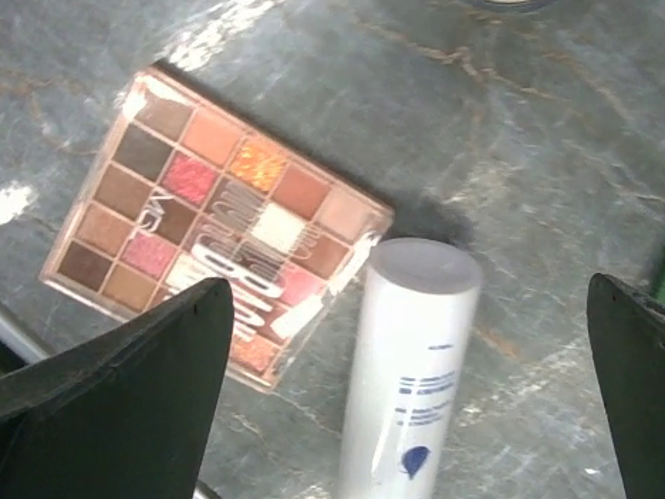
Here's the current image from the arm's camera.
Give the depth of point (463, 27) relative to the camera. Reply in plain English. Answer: Measured from the camera, point (463, 27) is 8.3 inches away.
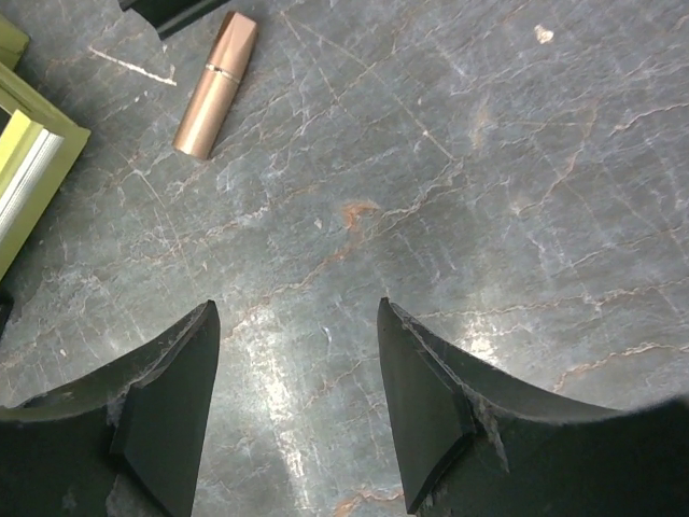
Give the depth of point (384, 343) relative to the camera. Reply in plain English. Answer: Measured from the camera, point (384, 343) is 5.4 inches away.
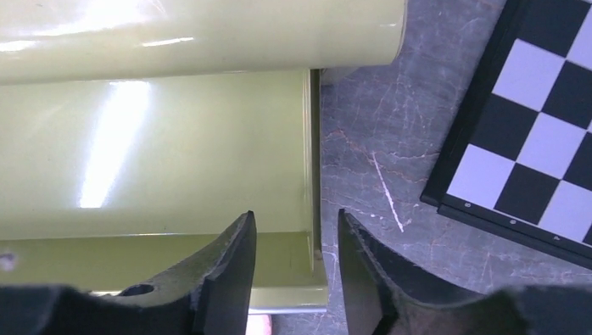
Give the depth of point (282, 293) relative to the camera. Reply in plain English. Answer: Measured from the camera, point (282, 293) is 6.3 inches away.
